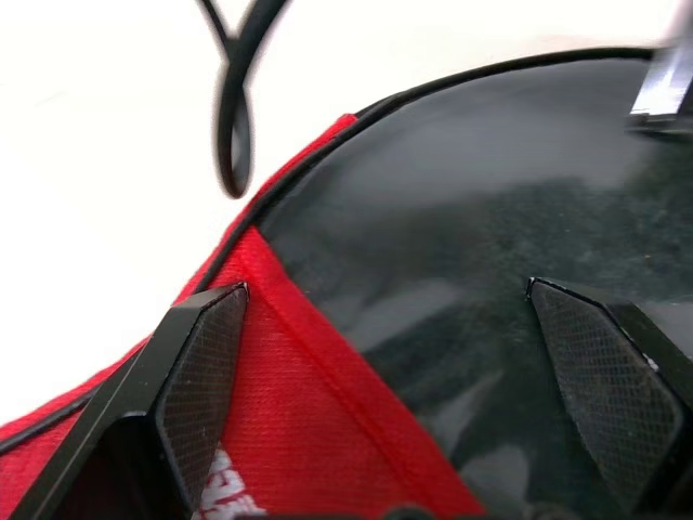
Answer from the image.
How far apart, point to point, are pixel (257, 255) and the red panel at (315, 434)? Report lengths in mm. 46 mm
What's the distance from my viewpoint to the red panel at (315, 434)? Report lengths in mm. 90 mm
Pixel (427, 281) is how far from the camera? Report lengths in mm. 108 mm
Tell me the distance from the viewpoint to pixel (583, 379). Report lengths in mm. 80 mm
distance from camera to pixel (226, 475)? Report lengths in mm. 85 mm
